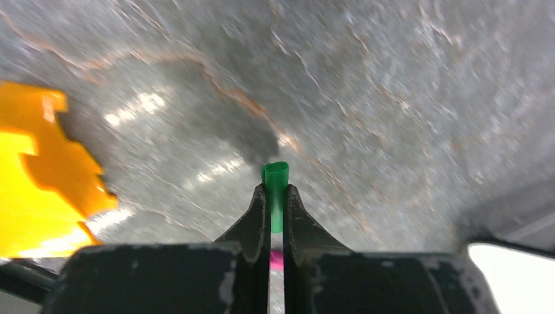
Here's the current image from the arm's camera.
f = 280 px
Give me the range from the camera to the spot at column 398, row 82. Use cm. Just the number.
14.6

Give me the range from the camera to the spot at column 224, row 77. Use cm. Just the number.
12.2

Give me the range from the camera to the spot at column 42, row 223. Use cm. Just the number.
10.8

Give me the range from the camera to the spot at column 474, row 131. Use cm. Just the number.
18.4

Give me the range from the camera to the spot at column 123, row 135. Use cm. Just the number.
12.7

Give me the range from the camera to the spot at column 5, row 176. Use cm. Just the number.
9.2

